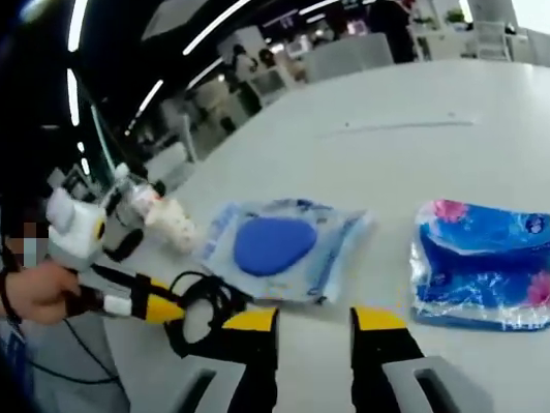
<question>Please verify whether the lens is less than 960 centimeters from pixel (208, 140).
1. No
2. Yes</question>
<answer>2. Yes</answer>
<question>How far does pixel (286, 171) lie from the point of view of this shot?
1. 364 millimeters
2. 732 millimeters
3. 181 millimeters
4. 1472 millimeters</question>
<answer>1. 364 millimeters</answer>
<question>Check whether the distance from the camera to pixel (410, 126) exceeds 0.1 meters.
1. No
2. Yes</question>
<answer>2. Yes</answer>
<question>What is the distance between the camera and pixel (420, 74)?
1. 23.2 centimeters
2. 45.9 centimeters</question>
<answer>2. 45.9 centimeters</answer>
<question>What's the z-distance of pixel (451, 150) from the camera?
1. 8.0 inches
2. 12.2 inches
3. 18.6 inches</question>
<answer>1. 8.0 inches</answer>
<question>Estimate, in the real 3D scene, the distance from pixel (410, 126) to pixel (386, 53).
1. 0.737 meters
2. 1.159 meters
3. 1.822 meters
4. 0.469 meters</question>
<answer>1. 0.737 meters</answer>
